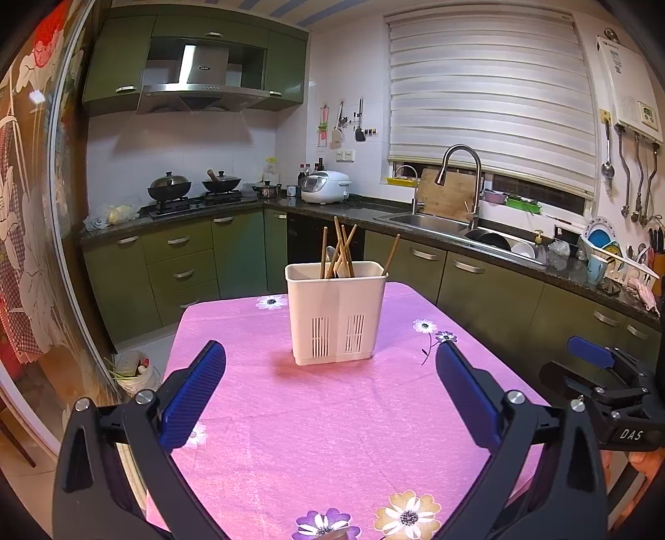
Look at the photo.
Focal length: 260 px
What's the depth to the surface at (485,217)? I need it in feet. Tell me briefly. Looks like 4.0 feet.
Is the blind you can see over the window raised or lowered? Mostly lowered
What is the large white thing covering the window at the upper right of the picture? It is a white window blind with horizontal bands.
Check whether the distance from the camera to the surface at (226,231) exceeds 8 feet. (yes/no) No
Check if the white slotted utensil holder at (337,314) is closer to camera than the pink flowered desk at (324,436). (yes/no) No
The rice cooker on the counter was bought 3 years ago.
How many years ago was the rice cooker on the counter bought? The rice cooker was bought 3 years ago.
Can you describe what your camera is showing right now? I see a kitchen with green cabinets and a dark countertop, and in front of me a table with a pink floral cover holding a white slotted container with wooden sticks in it.
